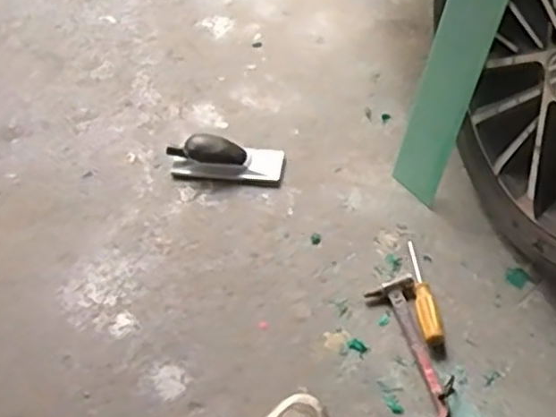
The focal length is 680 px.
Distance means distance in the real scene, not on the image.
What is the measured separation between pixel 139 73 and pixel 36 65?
0.200m

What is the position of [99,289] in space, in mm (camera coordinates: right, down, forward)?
(-272, 126, 1078)

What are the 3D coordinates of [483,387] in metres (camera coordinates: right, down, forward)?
(0.286, 0.248, 0.926)

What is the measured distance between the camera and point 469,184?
1165mm

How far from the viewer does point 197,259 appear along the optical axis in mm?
1103

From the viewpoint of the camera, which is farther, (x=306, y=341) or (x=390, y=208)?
(x=390, y=208)

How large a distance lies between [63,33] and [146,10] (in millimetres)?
183

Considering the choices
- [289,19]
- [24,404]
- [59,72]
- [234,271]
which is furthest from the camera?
[289,19]

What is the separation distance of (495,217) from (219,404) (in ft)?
1.706

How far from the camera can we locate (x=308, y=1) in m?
1.559

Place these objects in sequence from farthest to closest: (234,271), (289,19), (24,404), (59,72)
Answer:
(289,19) > (59,72) > (234,271) > (24,404)

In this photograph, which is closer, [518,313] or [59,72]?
[518,313]

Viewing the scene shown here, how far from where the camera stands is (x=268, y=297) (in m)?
1.051

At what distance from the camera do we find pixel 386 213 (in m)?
1.141

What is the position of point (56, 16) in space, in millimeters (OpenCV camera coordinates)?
(-476, -415, 1540)

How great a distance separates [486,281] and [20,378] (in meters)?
0.700

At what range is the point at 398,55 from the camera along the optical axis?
139.3cm

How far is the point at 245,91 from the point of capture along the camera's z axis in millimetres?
1361

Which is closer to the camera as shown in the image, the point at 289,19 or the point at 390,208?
the point at 390,208

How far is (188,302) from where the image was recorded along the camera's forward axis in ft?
3.451

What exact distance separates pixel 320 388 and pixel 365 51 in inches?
29.63

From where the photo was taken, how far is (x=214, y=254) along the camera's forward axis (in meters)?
1.109

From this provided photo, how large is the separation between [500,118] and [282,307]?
0.437m
